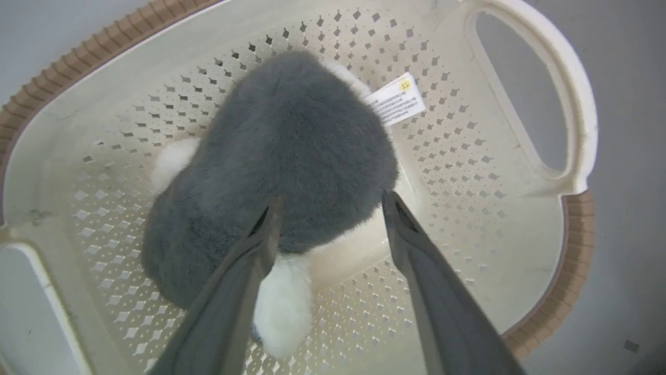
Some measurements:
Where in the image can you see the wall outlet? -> No wall outlet in view, so I can't say.
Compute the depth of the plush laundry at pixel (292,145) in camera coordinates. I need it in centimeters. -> 16.2 centimetres
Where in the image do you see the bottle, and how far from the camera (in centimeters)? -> I don't see the bottle anywhere in the frame.
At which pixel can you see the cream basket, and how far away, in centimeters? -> (520,172), 15.6 centimetres
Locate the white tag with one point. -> (396,98)
